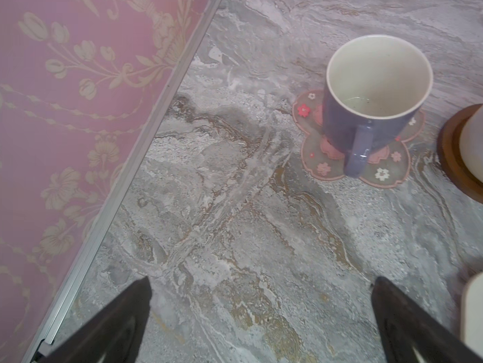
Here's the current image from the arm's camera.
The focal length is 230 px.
Could you work out the full three-part move from my fingertips to the white-lined lavender ceramic mug at (380, 74)?
A) 13.2 cm to the right; 5.3 cm up; 19.6 cm forward B) 13.2 cm to the left; 5.3 cm up; 19.6 cm forward C) 13.2 cm to the left; 5.3 cm down; 19.6 cm forward D) 13.2 cm to the right; 5.3 cm down; 19.6 cm forward
A
How far past the fingertips, in the pointing direction, is the translucent pink flower-shaped coaster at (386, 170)?
A) 22.4 cm B) 16.0 cm
B
What's the left-right separation from the fingertips to the translucent pink flower-shaped coaster?
A) 14.3 cm to the left B) 14.3 cm to the right
B
